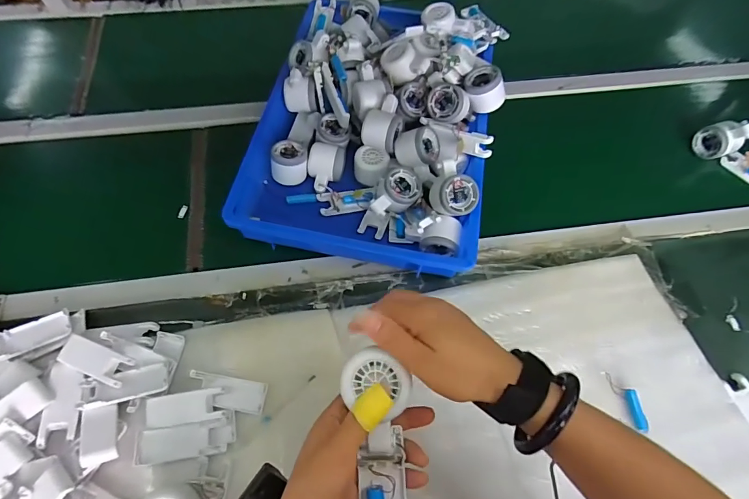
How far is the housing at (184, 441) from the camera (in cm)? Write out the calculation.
Opposite edges: (134, 453), (235, 428)
True size ≈ 12.7 cm
Size in pixels = √((235 − 134)² + (453 − 428)²) = 104 px
Focal length ≈ 410 px
Distance from the camera = focal length × true size ÷ size in pixels = 410 × 12.7 ÷ 104 = 50.1 cm
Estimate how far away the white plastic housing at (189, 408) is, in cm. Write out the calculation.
Opposite edges: (145, 404), (222, 391)
True size ≈ 9.8 cm
Size in pixels = √((222 − 145)² + (404 − 391)²) = 78 px
Distance from the camera = focal length × true size ÷ size in pixels = 410 × 9.8 ÷ 78 = 51.5 cm
